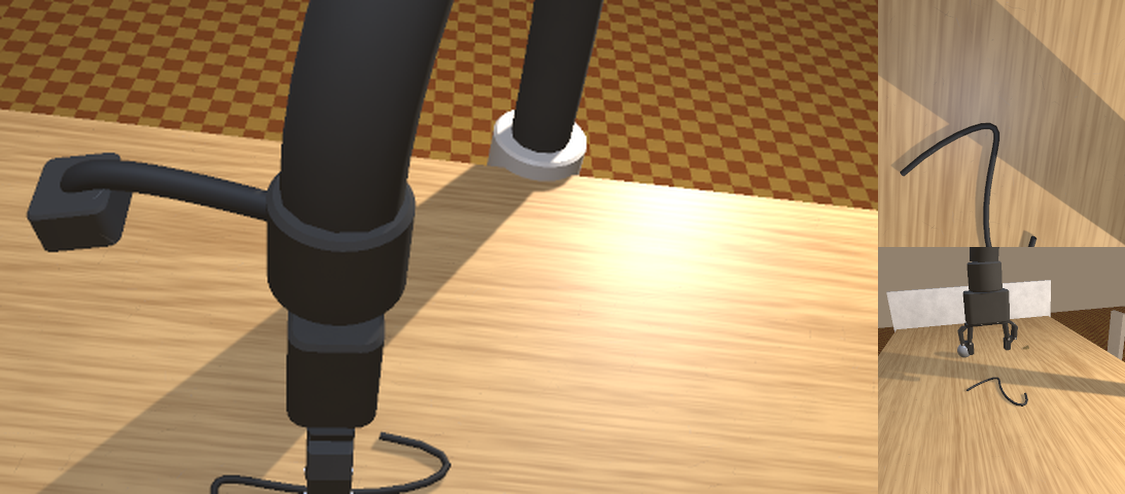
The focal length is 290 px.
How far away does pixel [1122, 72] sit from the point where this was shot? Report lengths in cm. 26.2
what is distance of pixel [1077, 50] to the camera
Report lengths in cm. 25.5
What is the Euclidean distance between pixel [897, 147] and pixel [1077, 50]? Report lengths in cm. 17.9
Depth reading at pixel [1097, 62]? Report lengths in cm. 25.9
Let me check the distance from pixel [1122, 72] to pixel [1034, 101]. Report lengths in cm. 7.9
